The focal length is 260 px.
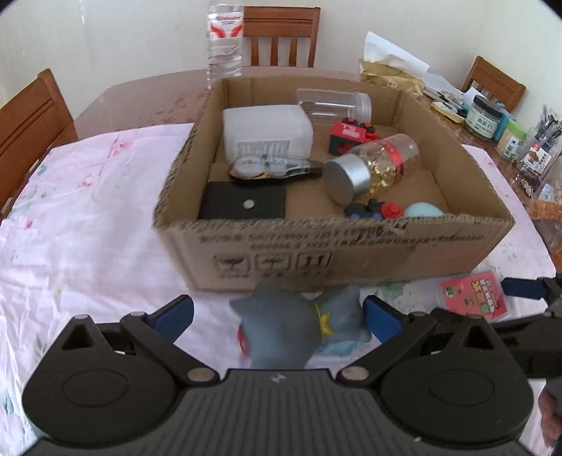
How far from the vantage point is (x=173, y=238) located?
12.8 cm

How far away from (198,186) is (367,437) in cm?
19.7

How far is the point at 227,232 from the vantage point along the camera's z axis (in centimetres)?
12.7

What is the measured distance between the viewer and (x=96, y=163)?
0.898 ft

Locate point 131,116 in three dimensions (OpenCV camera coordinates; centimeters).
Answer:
(-24.7, -20.2, 35.9)

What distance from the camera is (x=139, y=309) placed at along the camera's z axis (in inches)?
6.68

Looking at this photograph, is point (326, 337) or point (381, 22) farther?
point (381, 22)

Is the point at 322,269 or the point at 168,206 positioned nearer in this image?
the point at 168,206

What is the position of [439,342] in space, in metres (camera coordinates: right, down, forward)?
(0.061, 0.041, 0.080)

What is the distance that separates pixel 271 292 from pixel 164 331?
6.3cm

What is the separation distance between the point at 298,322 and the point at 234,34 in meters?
0.42

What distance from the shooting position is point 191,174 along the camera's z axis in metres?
0.18

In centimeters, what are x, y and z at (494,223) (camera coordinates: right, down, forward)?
(14.8, -0.8, 13.3)

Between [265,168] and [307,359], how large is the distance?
15.6 cm

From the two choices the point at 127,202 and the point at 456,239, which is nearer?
the point at 456,239

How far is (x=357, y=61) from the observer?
102.3cm

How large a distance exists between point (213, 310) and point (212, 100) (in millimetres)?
202

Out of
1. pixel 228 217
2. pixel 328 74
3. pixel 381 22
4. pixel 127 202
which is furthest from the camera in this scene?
pixel 381 22

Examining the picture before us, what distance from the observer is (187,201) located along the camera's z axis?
6.73 inches

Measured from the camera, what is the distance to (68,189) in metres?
0.24

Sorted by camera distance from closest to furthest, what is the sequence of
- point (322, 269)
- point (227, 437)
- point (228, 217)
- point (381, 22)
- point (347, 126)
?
point (227, 437) < point (322, 269) < point (228, 217) < point (347, 126) < point (381, 22)

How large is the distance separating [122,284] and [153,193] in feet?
0.34

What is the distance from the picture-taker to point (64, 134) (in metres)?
0.35
